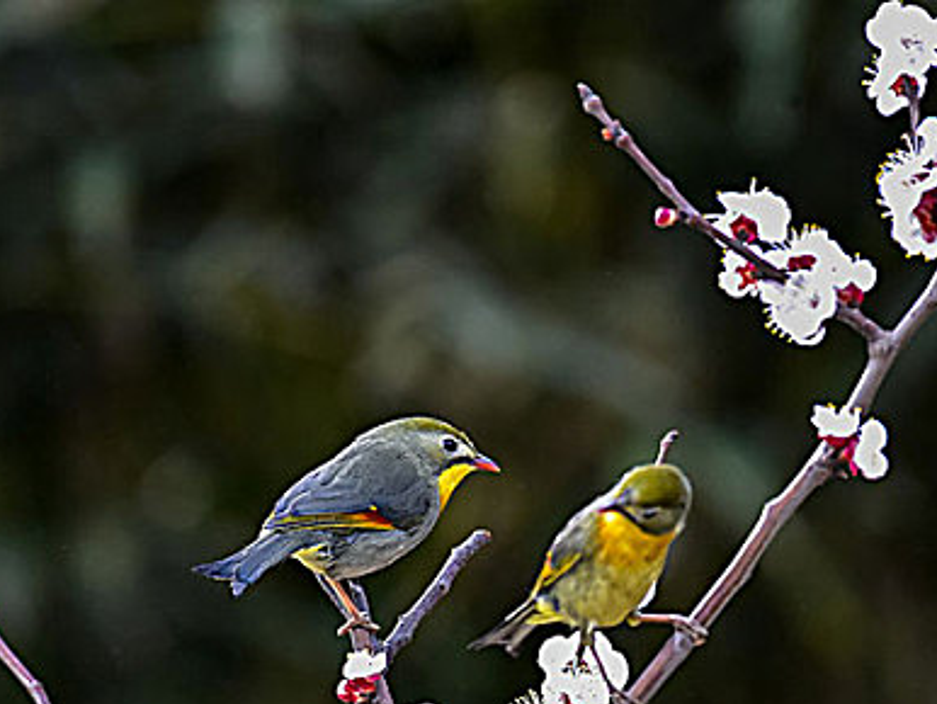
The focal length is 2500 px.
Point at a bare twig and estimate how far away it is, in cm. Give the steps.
Location: (671, 188)
Opposite edges: (578, 95), (782, 280)
Apparent size = sqrt((782 - 578)^2 + (280 - 95)^2) = 275 px
True size: about 11.1 cm
Depth = focal length * true size / apparent size = 2500 * 11.1 / 275 = 100.9 cm
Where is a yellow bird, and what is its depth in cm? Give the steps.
Location: (605, 561)
Opposite edges: (510, 654), (688, 479)
Apparent size = sqrt((688 - 510)^2 + (654 - 479)^2) = 250 px
True size: about 9.6 cm
Depth = focal length * true size / apparent size = 2500 * 9.6 / 250 = 96.0 cm
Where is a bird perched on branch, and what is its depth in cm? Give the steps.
Location: (360, 506)
Opposite edges: (231, 586), (469, 440)
Apparent size = sqrt((469 - 231)^2 + (586 - 440)^2) = 279 px
True size: about 12.5 cm
Depth = focal length * true size / apparent size = 2500 * 12.5 / 279 = 112.0 cm
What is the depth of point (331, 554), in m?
1.153
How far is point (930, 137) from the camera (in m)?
0.998
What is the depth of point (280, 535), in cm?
111.9
